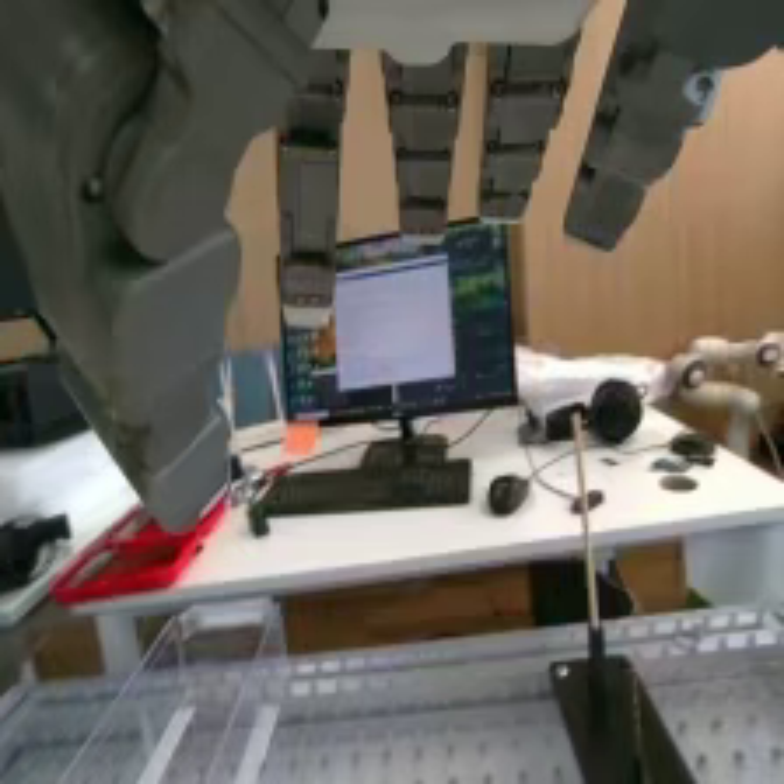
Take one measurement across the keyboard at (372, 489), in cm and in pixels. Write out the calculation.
Physical size ≈ 43.0 cm
Opposite edges: (263, 498), (469, 482)
Size in pixels = sqrt((469 - 263)^2 + (498 - 482)^2) = 207 px
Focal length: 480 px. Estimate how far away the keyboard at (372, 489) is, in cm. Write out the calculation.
Depth = focal length * physical size / size in pixels = 480 * 43.0 / 207 = 99.7 cm
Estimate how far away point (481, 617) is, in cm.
186.8
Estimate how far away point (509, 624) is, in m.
1.810
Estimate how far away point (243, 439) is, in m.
1.470
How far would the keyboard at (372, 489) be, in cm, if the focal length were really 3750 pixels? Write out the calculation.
Depth = focal length * physical size / size in pixels = 3750 * 43.0 / 207 = 779.0 cm
